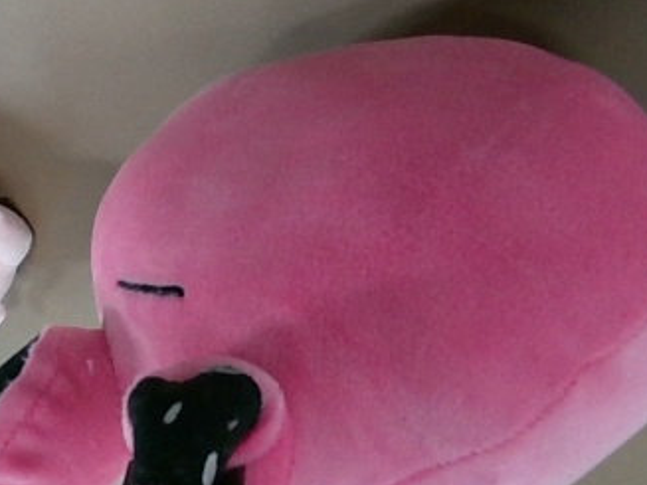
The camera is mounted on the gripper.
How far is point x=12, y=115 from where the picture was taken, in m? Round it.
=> 0.41 meters
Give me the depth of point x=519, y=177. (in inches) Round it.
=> 7 inches
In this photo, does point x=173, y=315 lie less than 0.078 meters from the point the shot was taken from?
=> no
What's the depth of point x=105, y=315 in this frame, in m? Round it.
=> 0.20 meters
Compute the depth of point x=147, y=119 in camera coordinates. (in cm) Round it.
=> 37 centimeters
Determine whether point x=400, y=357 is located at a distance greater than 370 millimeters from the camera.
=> no
